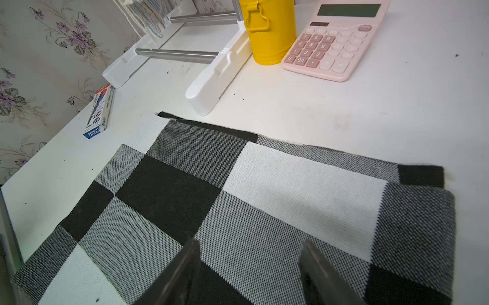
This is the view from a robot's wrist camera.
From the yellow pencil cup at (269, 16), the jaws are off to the left as seen in the photo.
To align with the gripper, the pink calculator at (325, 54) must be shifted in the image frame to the left.
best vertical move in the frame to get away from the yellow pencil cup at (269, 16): down
